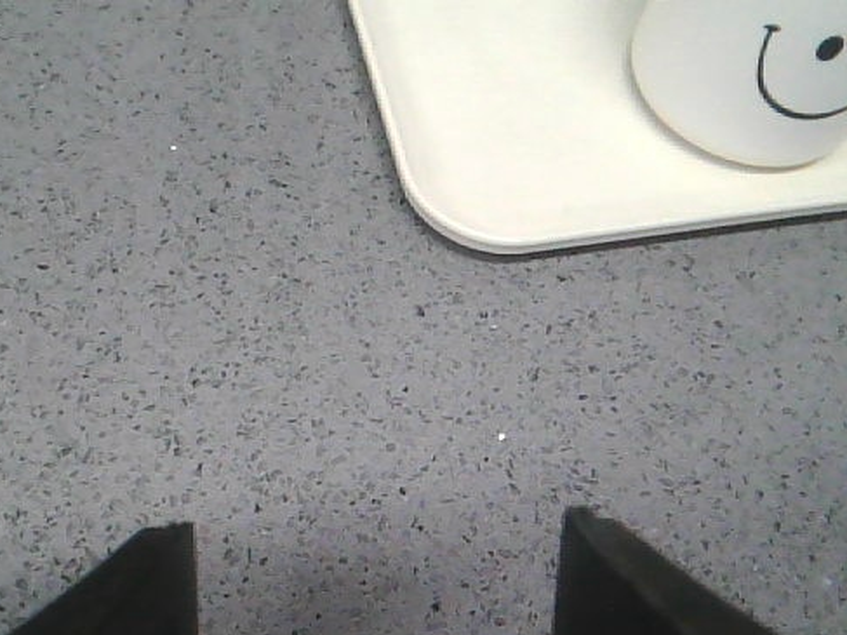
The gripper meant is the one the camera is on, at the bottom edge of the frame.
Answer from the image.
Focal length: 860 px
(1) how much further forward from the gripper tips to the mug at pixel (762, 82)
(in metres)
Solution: Ignoring sideways offset, the mug at pixel (762, 82) is ahead of the fingertips along the gripper's pointing direction by 0.196 meters.
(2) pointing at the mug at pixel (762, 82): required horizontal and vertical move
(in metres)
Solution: In its own frame, the gripper should go toward the mug at pixel (762, 82) by 0.127 meters to the right and 0.064 meters up.
